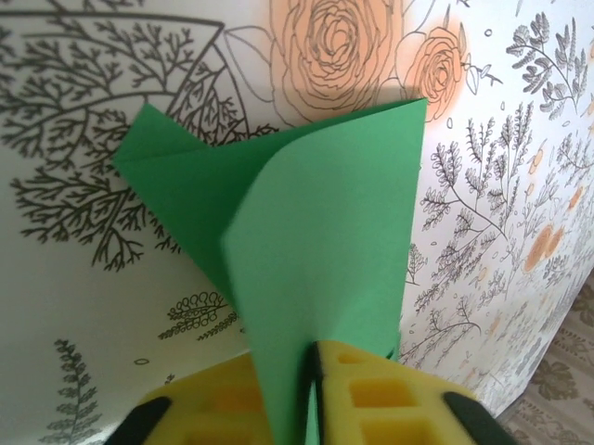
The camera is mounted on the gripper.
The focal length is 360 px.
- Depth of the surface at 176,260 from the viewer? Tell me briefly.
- Close to 7.5 centimetres.
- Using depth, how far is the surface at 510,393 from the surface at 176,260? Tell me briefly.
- They're about 55.2 centimetres apart.
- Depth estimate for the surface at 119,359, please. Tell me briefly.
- I'd estimate 7.5 centimetres.
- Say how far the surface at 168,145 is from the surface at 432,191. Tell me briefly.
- Roughly 9.9 centimetres in a straight line.
